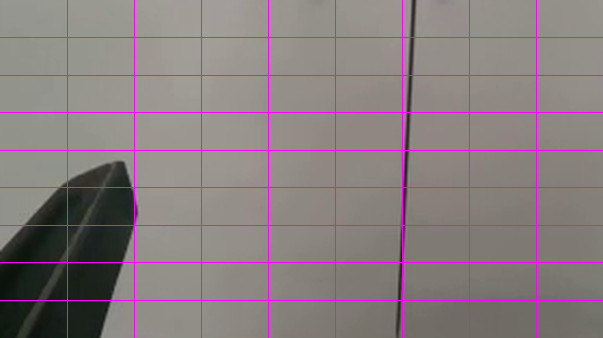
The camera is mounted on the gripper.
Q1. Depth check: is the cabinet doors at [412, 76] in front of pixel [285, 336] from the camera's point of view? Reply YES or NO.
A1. YES

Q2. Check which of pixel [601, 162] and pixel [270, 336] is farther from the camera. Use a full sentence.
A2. As for pixel [601, 162] and pixel [270, 336], the farther away is pixel [270, 336].

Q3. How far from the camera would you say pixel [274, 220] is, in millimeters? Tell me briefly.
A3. Judging by eye, pixel [274, 220] is 666 mm from the camera.

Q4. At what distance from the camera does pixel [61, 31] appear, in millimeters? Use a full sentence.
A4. From the viewpoint of this photo, pixel [61, 31] is 563 mm away.

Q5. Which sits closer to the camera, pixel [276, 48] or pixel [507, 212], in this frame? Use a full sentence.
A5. For pixel [276, 48] versus pixel [507, 212], closer to the camera is pixel [276, 48].

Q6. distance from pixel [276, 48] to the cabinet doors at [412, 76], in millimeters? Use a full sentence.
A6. The cabinet doors at [412, 76] lie at a distance from pixel [276, 48] of about 108 mm.

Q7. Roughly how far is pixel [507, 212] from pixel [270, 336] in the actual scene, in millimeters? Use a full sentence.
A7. Pixel [270, 336] lies at a distance from pixel [507, 212] of about 309 mm.

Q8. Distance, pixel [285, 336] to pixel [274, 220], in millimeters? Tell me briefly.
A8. The distance of pixel [285, 336] from pixel [274, 220] is about 181 mm.

